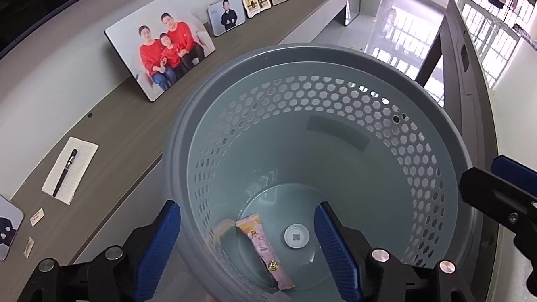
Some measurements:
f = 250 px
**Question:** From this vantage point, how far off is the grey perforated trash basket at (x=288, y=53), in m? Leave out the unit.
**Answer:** 0.237

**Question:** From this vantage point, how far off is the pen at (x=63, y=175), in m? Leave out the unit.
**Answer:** 0.507

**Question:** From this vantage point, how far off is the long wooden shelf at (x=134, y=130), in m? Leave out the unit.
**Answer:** 0.592

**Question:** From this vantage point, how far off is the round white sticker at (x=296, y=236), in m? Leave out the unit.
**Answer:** 0.371

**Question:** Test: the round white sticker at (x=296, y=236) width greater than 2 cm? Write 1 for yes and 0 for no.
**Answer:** 1

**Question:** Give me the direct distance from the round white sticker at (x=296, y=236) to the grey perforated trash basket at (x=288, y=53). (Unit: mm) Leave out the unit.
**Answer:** 277

